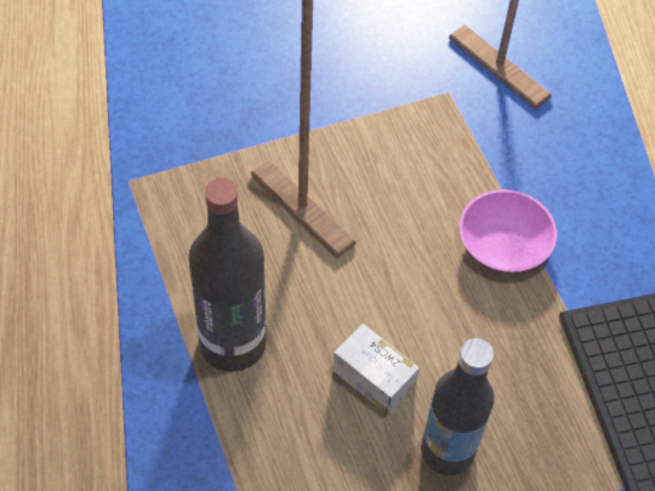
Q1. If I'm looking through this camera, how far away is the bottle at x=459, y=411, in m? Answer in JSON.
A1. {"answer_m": 1.17}

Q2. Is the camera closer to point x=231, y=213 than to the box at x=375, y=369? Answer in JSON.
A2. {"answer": true}

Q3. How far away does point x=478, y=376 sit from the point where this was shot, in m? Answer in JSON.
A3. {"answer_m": 1.12}

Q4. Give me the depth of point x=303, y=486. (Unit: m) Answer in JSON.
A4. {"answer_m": 1.28}

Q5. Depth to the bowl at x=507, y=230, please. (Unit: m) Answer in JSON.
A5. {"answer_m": 1.46}

